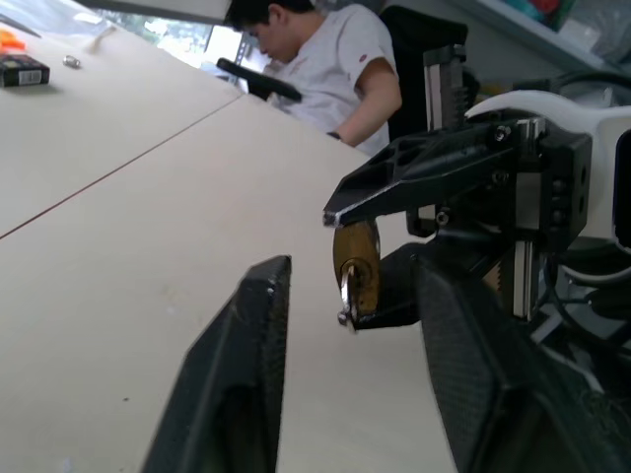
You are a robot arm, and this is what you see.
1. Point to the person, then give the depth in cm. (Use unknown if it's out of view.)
<331, 60>, 95.1 centimeters
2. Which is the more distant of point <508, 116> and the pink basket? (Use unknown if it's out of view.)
unknown
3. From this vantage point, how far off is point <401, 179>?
10.1 centimeters
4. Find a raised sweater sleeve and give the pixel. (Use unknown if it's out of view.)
unknown
